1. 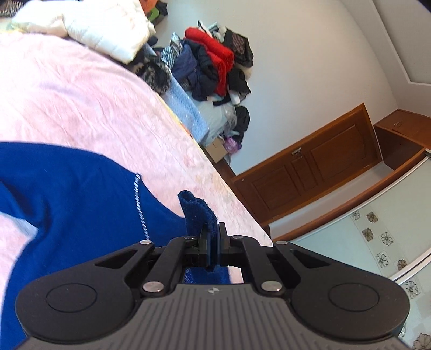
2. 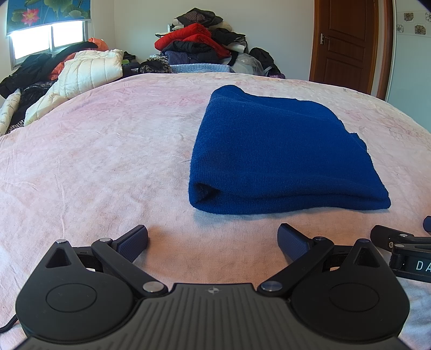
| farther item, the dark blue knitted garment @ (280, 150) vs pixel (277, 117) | pixel (277, 117) |
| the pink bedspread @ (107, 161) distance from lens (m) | 0.2 |
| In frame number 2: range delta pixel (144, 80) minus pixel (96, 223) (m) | 0.4 |
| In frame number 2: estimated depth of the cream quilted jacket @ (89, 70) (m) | 0.6 |
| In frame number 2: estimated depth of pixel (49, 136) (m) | 0.3 |
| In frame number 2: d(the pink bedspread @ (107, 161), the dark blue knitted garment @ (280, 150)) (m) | 0.2 |
